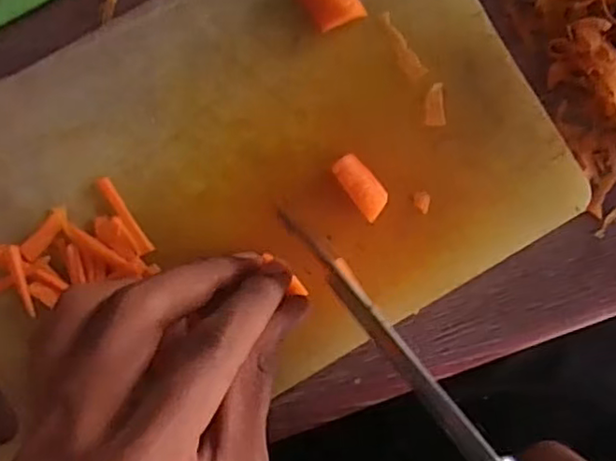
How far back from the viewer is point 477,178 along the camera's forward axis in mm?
233

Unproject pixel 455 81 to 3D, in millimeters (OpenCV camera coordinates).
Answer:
(55, -56, 236)

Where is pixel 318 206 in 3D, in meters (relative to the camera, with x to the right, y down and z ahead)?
(0.004, -0.009, 0.235)

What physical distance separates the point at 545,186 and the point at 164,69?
0.146 meters

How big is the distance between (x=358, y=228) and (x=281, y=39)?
0.075 meters

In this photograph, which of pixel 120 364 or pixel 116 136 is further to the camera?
pixel 116 136

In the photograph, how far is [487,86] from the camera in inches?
9.28

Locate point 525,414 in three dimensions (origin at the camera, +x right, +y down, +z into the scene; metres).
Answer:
(0.121, 0.103, 0.349)

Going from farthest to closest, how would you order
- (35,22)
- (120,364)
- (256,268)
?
(35,22) → (256,268) → (120,364)

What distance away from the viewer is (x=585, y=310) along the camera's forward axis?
243 millimetres

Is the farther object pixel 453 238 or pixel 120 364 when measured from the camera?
pixel 453 238

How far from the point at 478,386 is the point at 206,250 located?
192 millimetres

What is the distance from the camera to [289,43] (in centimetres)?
23.7

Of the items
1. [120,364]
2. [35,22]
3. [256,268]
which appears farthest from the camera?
[35,22]

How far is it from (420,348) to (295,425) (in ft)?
0.181

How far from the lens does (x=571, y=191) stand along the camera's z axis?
234 millimetres

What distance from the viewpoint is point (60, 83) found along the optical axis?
0.237 metres

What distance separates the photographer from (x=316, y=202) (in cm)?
23.5

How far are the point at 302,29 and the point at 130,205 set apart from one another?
8.9cm

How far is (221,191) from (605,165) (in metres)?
0.149

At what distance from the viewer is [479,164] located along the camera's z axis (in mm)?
233

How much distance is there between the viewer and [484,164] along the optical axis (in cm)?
23.3

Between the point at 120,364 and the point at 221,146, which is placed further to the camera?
the point at 221,146
